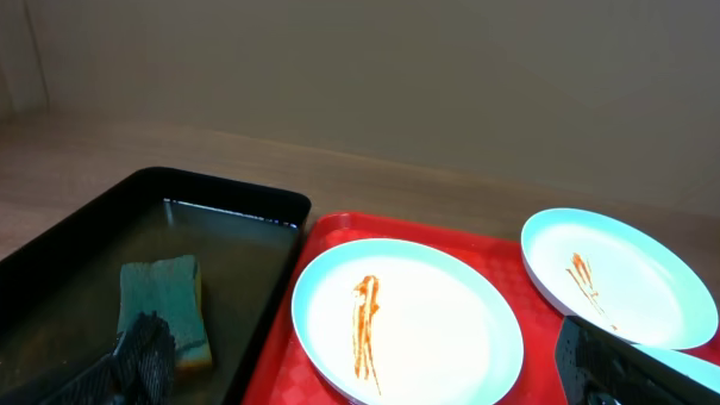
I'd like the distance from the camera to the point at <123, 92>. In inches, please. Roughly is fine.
24 inches.
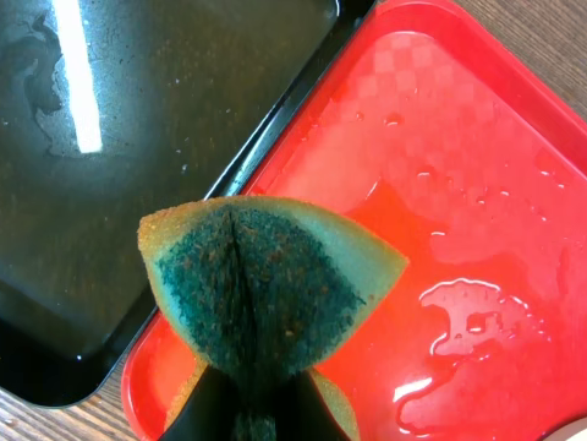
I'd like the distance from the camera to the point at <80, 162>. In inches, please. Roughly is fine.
8 inches.
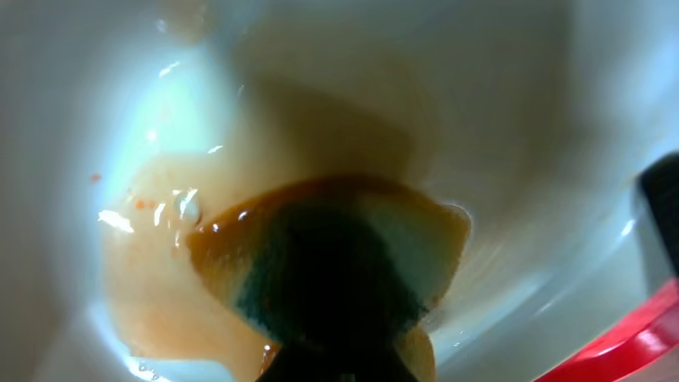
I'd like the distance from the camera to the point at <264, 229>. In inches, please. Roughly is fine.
3 inches.
